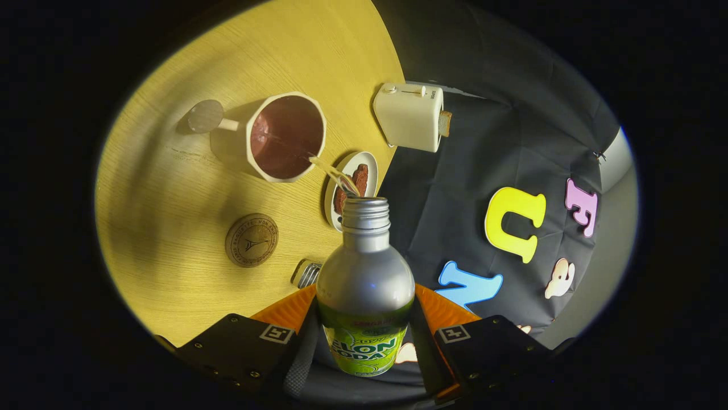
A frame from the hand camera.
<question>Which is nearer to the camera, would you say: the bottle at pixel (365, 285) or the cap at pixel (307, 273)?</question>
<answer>The bottle</answer>
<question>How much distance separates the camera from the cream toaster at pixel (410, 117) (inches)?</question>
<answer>13.9 in</answer>
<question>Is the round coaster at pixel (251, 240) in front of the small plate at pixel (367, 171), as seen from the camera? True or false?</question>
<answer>True</answer>
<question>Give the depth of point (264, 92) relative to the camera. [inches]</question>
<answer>6.2 in</answer>
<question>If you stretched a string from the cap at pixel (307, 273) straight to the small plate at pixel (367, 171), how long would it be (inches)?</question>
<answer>11.6 in</answer>
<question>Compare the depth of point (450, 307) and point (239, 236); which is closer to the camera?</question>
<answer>Point (450, 307)</answer>
